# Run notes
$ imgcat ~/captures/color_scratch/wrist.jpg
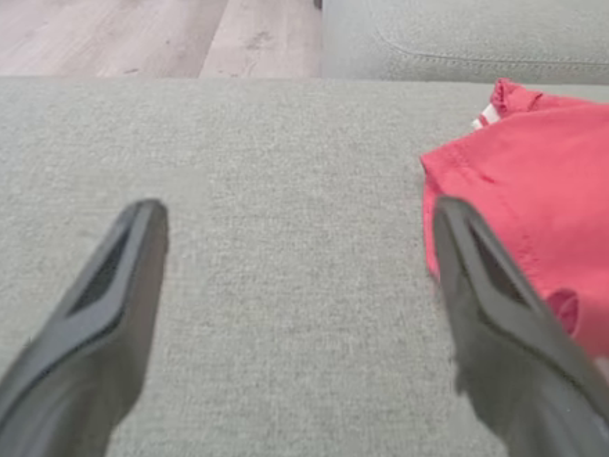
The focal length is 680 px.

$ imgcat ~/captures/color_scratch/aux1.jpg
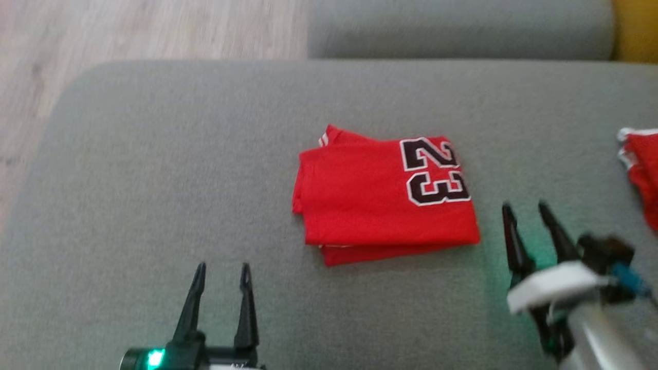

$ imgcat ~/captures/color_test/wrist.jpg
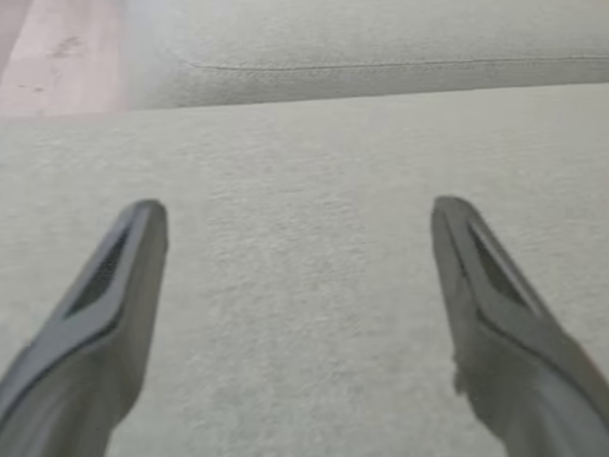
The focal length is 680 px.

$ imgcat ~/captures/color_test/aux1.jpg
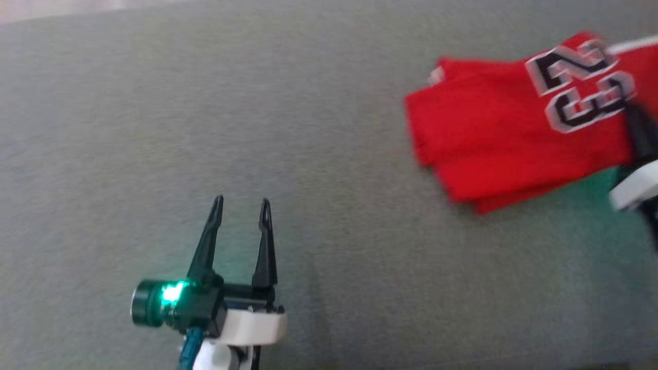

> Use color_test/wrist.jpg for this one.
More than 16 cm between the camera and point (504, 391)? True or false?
False
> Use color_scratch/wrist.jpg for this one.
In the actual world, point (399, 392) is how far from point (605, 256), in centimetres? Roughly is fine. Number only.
9
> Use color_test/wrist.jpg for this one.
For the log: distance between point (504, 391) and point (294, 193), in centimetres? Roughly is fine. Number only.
21
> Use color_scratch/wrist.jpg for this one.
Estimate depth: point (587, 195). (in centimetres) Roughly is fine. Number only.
26
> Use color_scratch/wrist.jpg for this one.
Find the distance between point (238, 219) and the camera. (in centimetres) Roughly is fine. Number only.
29
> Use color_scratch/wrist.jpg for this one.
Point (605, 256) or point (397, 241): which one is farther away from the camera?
point (397, 241)
